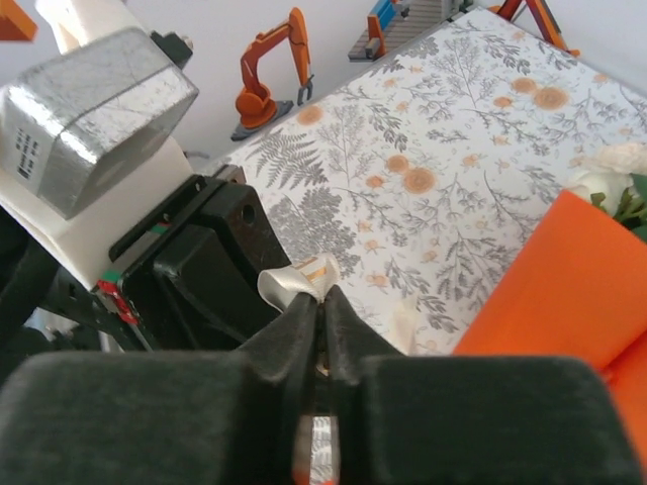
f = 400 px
Distance between the point at (x=61, y=255) and the paper at pixel (x=556, y=283) please
Give it in inches. -> About 12.5 inches.
Compared with the point at (x=61, y=255), is the point at (x=360, y=180) farther from the camera? Return a boolean. -> True
The point at (x=403, y=300) — depth? Give it in inches. -> About 16.9 inches.
Compute the depth of the paper at pixel (x=556, y=283) in camera coordinates. Give it in inches. -> About 11.9 inches.
I'd like the distance from the camera to the point at (x=632, y=337). Give it in inches. -> About 10.5 inches.
Please tell me the depth of the point at (x=336, y=297) as seen from the camera. Give it in inches. -> About 4.9 inches.
Range to the point at (x=145, y=201)? Give it in inches. -> About 5.7 inches.
Quick one: depth of the point at (x=518, y=176)? Give it in inches. -> About 18.3 inches.
